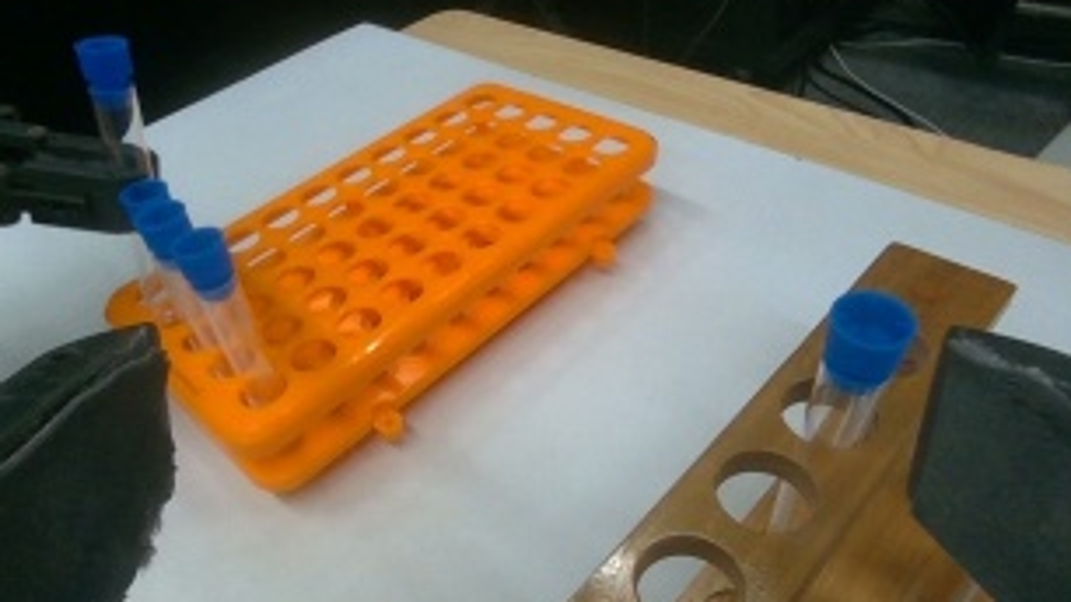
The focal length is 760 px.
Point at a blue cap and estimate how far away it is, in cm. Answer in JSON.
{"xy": [873, 320], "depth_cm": 15.7}
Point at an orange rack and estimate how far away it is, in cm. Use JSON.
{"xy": [404, 250], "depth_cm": 33.6}
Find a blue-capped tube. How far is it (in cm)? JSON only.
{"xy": [222, 320], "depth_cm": 24.4}
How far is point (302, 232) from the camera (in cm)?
35.2
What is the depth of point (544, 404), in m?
0.315
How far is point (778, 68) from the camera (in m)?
1.644
